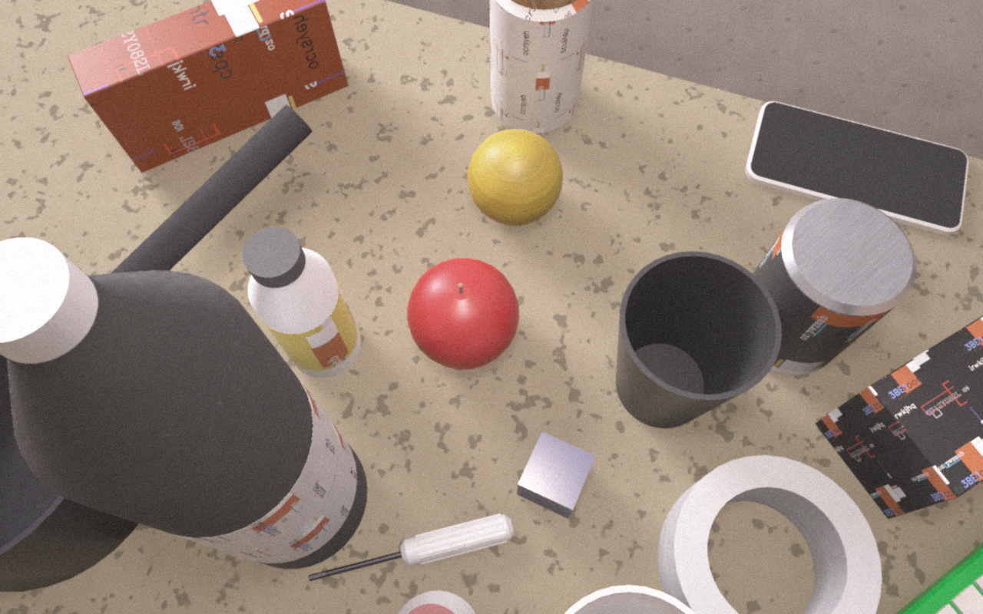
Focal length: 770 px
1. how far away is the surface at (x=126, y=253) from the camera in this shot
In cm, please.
55.4
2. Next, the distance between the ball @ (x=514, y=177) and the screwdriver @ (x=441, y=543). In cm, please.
23.5
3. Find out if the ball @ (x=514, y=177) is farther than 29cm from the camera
yes
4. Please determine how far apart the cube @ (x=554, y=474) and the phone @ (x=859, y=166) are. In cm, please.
33.1
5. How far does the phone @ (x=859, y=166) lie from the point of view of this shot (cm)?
56.8
